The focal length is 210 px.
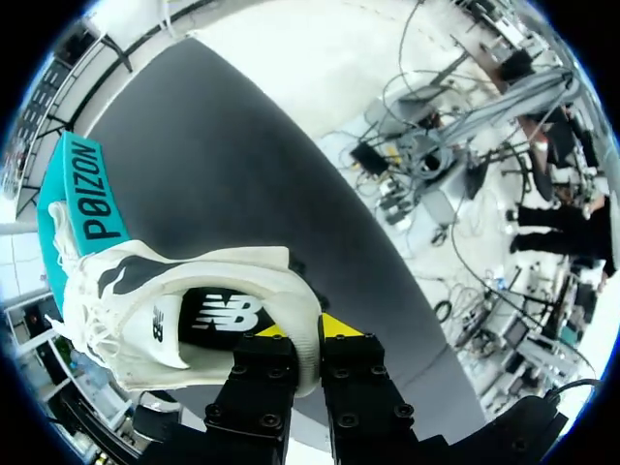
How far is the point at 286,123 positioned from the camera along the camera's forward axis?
1.112 ft

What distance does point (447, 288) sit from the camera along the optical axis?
47.71 inches

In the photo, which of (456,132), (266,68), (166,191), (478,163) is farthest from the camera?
(266,68)

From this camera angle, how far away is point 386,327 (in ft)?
1.223

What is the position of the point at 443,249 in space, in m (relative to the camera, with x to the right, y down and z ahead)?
(0.904, 0.081, 1.189)

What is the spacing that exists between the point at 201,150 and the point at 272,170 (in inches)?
6.05

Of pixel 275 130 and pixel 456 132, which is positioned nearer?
pixel 275 130

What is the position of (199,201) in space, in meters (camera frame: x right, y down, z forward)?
(-0.206, -0.067, 0.333)

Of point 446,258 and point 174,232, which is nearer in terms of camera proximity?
point 174,232

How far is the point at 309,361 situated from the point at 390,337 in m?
0.369

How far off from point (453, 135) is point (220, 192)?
0.962 meters

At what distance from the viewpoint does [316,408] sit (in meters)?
0.373

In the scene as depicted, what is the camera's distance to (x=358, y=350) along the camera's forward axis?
0.253 feet

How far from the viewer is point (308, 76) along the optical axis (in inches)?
41.74

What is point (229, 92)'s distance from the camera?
327 millimetres

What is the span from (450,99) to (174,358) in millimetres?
1971

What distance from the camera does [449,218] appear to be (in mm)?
915
